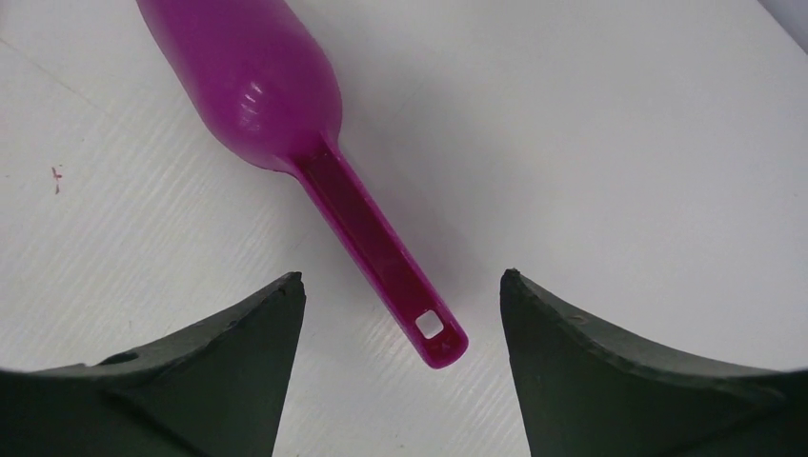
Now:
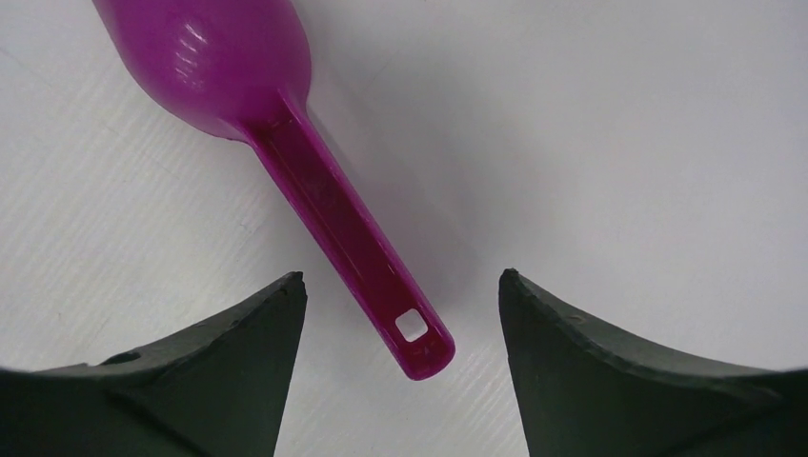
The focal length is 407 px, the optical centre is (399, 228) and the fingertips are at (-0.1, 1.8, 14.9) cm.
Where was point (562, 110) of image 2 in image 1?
[545, 134]
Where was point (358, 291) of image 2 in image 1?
[385, 296]
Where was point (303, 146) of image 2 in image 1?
[338, 174]
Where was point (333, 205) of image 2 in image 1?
[362, 221]
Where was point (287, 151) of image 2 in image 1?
[325, 179]
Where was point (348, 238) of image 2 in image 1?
[374, 248]
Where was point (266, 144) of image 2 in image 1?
[306, 174]
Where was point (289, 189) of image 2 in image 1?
[328, 209]
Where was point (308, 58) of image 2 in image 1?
[340, 104]
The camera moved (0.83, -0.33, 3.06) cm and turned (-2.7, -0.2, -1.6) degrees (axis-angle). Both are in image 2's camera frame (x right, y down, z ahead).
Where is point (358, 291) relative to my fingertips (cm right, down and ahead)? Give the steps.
In image 1: (385, 296)
Lens distortion: small
Corrected for the turn = (385, 296) rotated by (2.7, 0.2, 1.6) degrees = (385, 276)
Disparity in x = 385 - 358 = 27 px
Pixels from centre = 385 - 399 = -14 px
Depth = (focal length * move right - pixels from centre * move ahead) / disparity = (407 * 0.83 - (-14) * 3.06) / 27 = (337.81 - (-42.84)) / 27 = 380.65 / 27 = 14.1 cm
Right of the camera = (x - centre x) * depth / focal length = (358 - 399) * 14.1 / 407 = -1.4 cm
Down from the camera = (y - centre y) * depth / focal length = (291 - 228) * 14.1 / 407 = 2.2 cm
Offset = (right, down, depth) - fingertips = (-1.4, 2.2, 14.1) - (-0.1, 1.8, 14.9) = (-1.3, 0.4, -0.8) cm
Between the fingers? yes
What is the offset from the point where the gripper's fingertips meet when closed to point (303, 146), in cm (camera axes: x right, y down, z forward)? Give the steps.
In image 1: (338, 174)
Lens distortion: small
Corrected for the turn = (338, 174) rotated by (2.7, 0.2, 1.6) degrees = (341, 153)
Disparity in x = 341 - 303 = 38 px
Pixels from centre = 341 - 399 = -58 px
Depth = (focal length * move right - pixels from centre * move ahead) / disparity = (407 * 0.83 - (-58) * 3.06) / 38 = (337.81 - (-177.48)) / 38 = 515.29 / 38 = 13.6 cm
Right of the camera = (x - centre x) * depth / focal length = (303 - 399) * 13.6 / 407 = -3.2 cm
Down from the camera = (y - centre y) * depth / focal length = (146 - 228) * 13.6 / 407 = -2.7 cm
Offset = (right, down, depth) - fingertips = (-3.2, -2.7, 13.6) - (-0.1, 1.8, 14.9) = (-3.1, -4.5, -1.3) cm
Between the fingers? no
